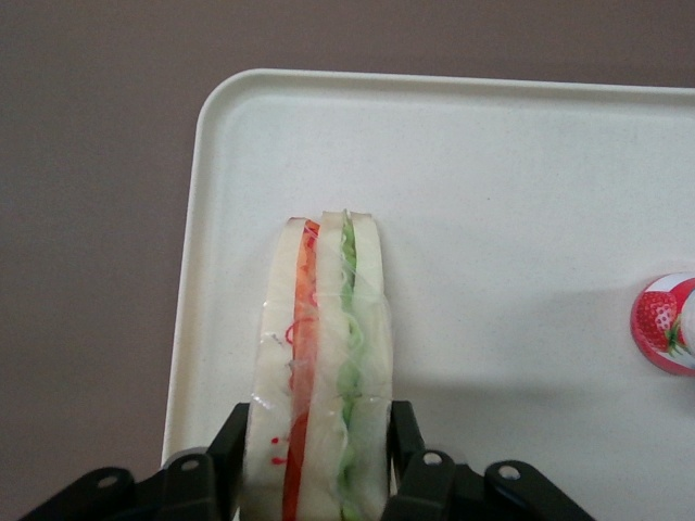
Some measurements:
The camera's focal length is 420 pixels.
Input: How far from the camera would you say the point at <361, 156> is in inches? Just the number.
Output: 9.0
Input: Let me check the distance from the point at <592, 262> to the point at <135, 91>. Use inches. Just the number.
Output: 10.6
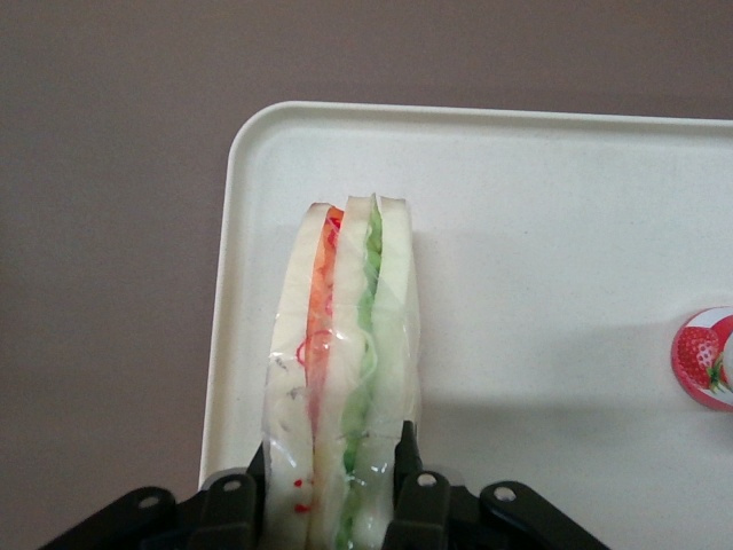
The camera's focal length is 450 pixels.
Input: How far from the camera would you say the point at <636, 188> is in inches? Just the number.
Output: 9.1
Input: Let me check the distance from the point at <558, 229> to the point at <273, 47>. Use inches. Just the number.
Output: 7.3
